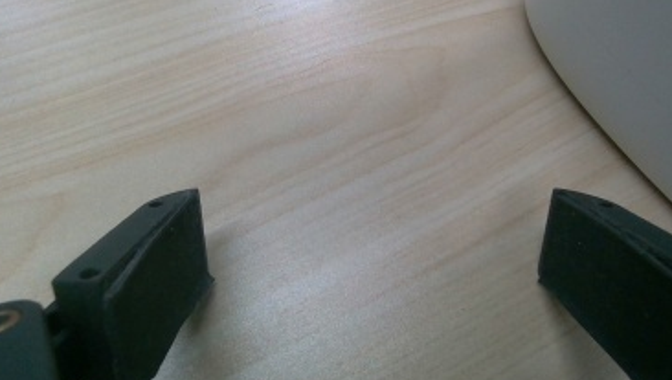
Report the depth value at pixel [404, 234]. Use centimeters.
It's 11.3 centimeters away.

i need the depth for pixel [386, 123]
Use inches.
Approximately 5.1 inches.

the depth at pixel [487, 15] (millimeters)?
Roughly 151 millimeters.

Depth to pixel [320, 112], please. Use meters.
Pixel [320, 112] sits about 0.130 meters away.

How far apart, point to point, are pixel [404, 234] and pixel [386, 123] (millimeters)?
They're about 37 millimeters apart.

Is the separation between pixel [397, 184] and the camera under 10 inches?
yes

